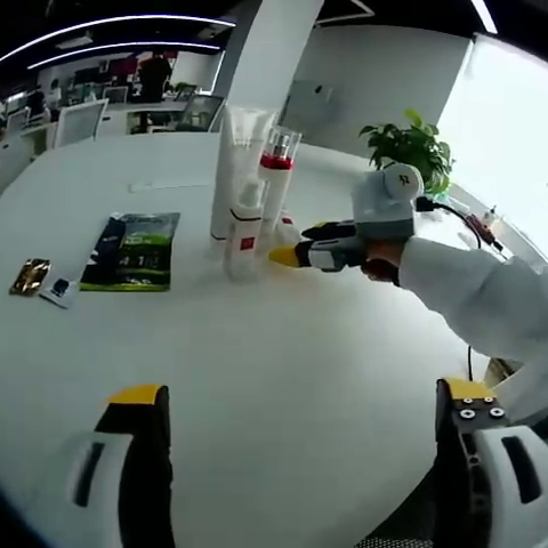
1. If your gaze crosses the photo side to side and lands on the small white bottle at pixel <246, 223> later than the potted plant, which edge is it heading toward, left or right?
left
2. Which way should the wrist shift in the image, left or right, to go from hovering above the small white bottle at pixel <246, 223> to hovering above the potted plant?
right
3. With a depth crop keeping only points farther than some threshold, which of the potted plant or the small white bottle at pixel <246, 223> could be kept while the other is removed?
the potted plant
